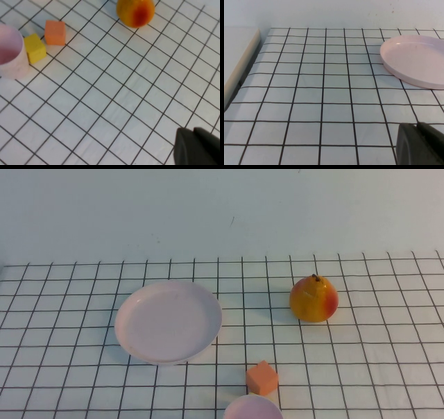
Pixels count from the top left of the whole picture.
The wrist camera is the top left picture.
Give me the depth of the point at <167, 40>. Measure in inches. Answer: 19.0 inches
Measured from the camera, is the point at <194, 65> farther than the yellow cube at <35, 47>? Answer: Yes
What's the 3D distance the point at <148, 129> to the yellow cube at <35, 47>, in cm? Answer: 26.8 centimeters
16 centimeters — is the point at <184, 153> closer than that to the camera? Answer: Yes
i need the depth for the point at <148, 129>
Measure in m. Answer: 0.408 meters
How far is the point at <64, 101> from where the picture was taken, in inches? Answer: 15.8 inches
